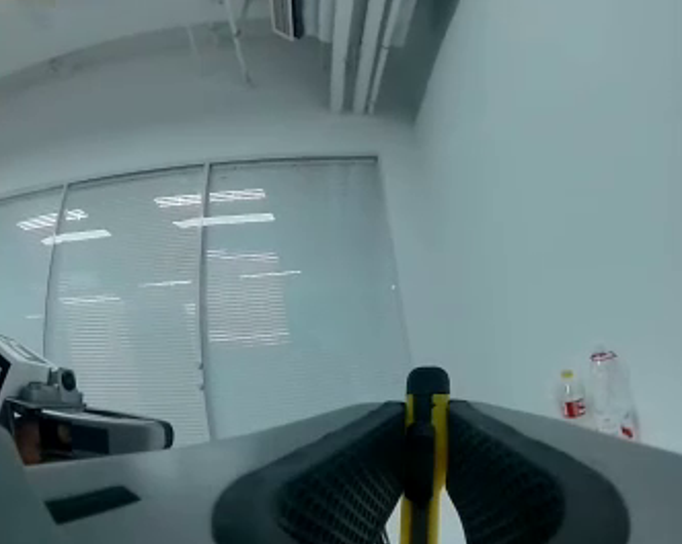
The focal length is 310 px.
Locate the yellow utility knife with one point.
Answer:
(424, 530)

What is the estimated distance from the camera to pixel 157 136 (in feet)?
7.137

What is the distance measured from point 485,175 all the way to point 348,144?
1.228 metres

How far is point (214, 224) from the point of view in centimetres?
197.4

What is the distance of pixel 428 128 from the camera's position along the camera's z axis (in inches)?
72.12

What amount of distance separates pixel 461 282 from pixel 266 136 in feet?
5.503

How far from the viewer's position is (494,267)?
1.153 m

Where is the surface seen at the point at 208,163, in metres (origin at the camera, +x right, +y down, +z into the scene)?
(-0.926, -0.716, 2.078)

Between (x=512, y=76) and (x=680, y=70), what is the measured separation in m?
0.670

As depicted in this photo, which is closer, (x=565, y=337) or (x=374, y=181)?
(x=565, y=337)

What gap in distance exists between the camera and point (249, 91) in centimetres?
228.4

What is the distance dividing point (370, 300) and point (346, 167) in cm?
93.2

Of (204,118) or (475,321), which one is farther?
(204,118)

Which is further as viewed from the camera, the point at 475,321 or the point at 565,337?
the point at 475,321

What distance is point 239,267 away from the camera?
6.209ft

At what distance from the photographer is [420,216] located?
76.55 inches

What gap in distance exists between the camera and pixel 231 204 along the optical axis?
2013 millimetres

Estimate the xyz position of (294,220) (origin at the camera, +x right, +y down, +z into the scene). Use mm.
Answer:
(-293, -316, 1973)
